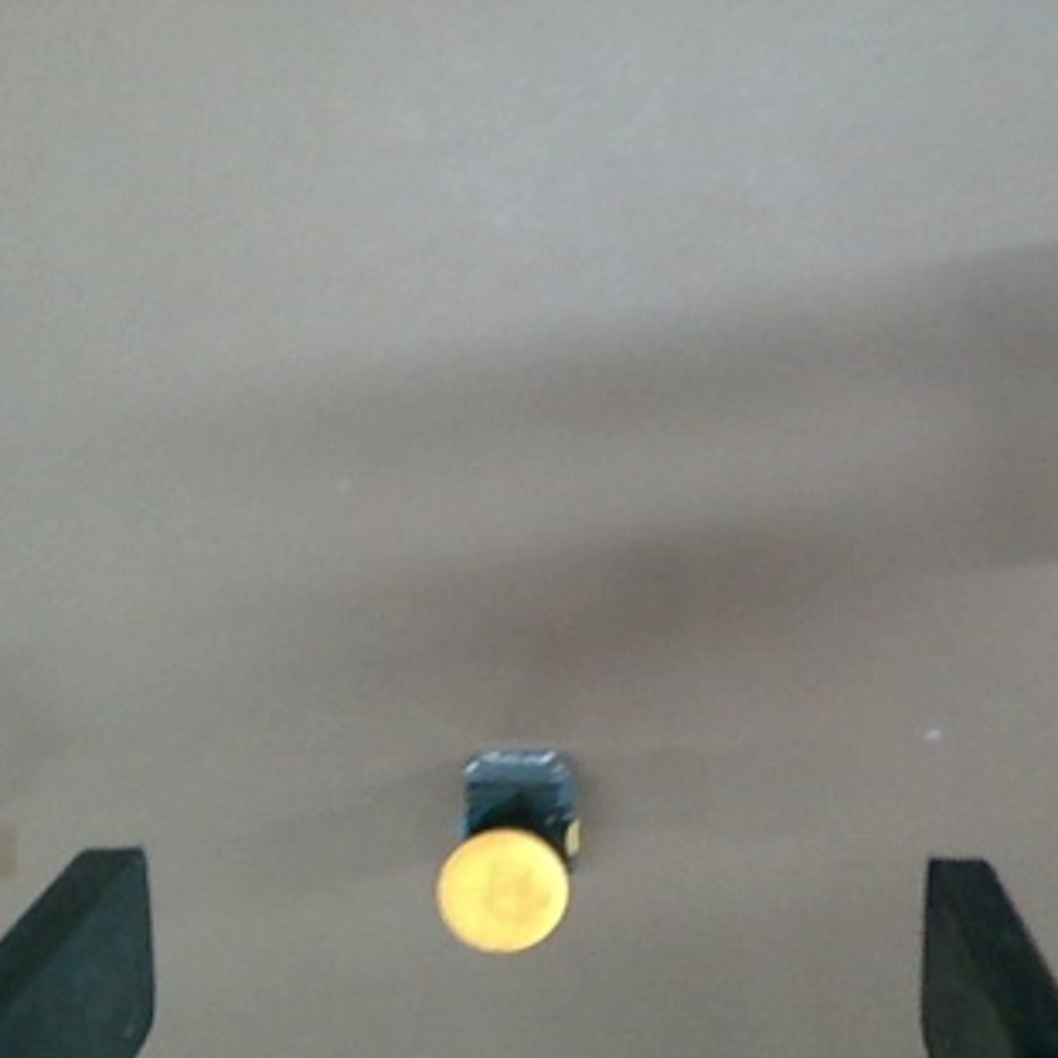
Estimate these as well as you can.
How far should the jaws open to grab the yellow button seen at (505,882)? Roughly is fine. 4 centimetres
